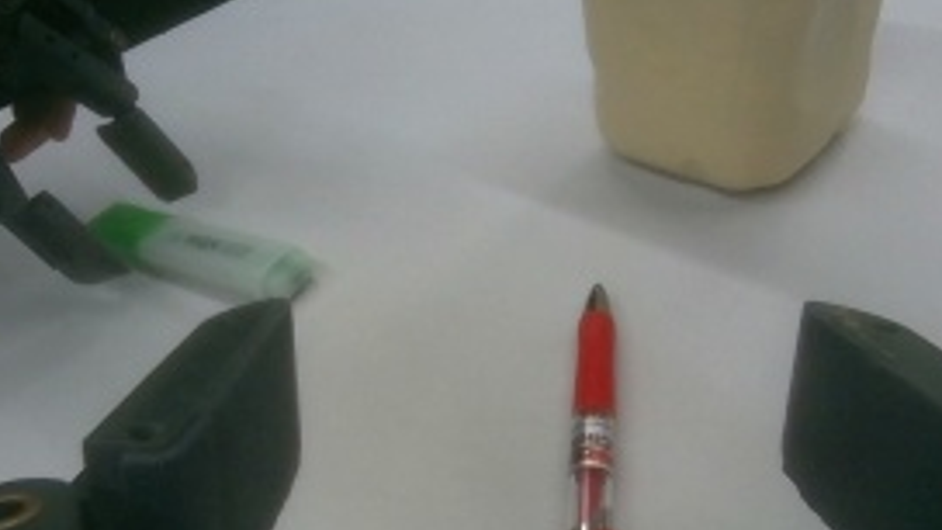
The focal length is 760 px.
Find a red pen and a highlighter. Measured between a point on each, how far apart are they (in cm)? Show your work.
Red pen: pixel (590, 434), depth ≈ 20.1 cm
Highlighter: pixel (209, 251), depth ≈ 29.8 cm
Difference across the image ≈ 14.6 cm
Depth difference = 29.8 - 20.1 = 9.7 cm
Total distance = sqrt(difference across the image^2 + depth difference^2) = sqrt(14.6^2 + 9.7^2) = 17.5 cm
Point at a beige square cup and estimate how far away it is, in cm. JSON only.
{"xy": [729, 19], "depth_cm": 23.0}
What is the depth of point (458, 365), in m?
0.242
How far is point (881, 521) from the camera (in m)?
0.082
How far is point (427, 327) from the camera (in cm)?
25.8
